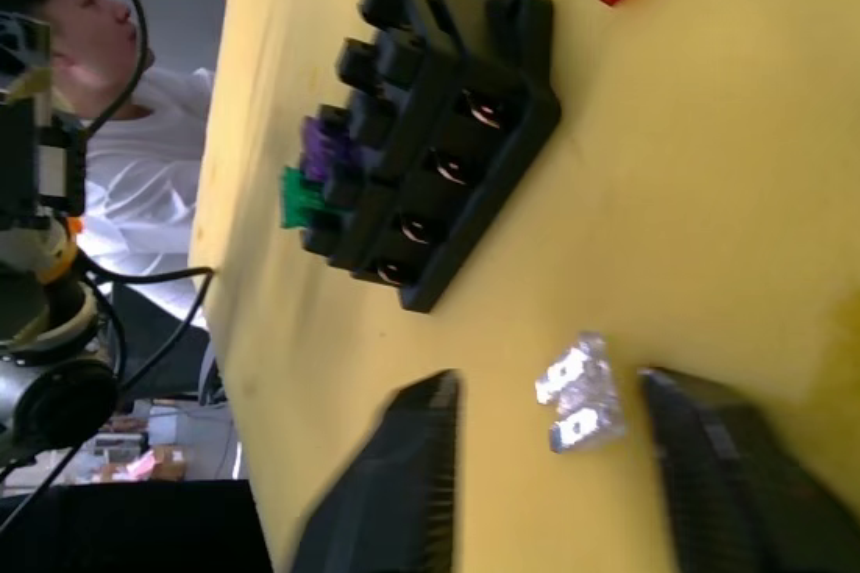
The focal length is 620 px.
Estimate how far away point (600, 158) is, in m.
0.115
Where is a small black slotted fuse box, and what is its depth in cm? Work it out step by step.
Location: (408, 170)
Edge pixels: (350, 95), (524, 174)
Apparent size = √((524 - 350)² + (174 - 95)²) = 191 px
Physical size ≈ 4.0 cm
Distance from the camera = focal length · physical size / apparent size = 620 · 4.0 / 191 = 13.0 cm
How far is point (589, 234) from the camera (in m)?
0.116
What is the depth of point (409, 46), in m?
0.113
